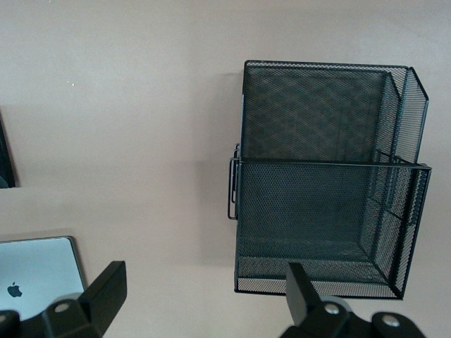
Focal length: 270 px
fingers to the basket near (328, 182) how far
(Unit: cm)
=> 39.6
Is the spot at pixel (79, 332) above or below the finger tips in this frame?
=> below
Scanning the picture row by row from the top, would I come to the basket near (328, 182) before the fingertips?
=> yes
